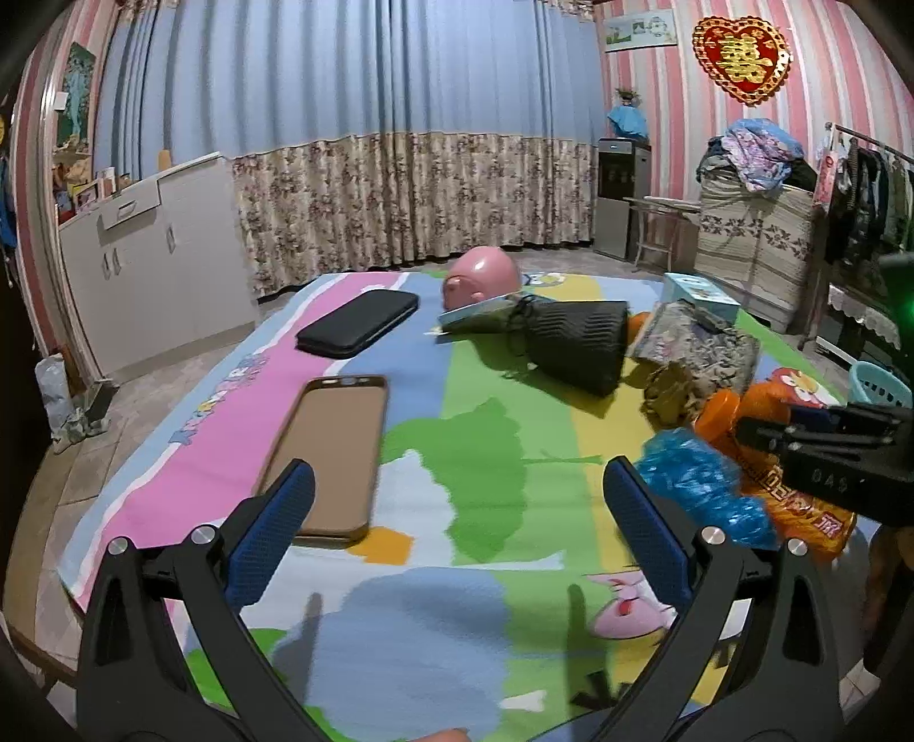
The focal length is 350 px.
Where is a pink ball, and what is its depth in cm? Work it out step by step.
Position in the image: (485, 276)
Edges: (441, 285), (516, 263)
Apparent size = √((516 − 441)² + (285 − 263)²) = 78 px
True size ≈ 8.8 cm
Depth = focal length × true size ÷ apparent size = 350 × 8.8 ÷ 78 = 39.5 cm
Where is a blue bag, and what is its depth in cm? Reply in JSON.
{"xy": [696, 490], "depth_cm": 12.5}
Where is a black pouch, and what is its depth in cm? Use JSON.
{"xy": [577, 345], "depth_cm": 25.1}
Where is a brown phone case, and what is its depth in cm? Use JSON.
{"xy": [337, 445], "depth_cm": 22.1}
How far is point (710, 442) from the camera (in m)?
0.18
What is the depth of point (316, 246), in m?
2.06
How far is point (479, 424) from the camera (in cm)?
24.1
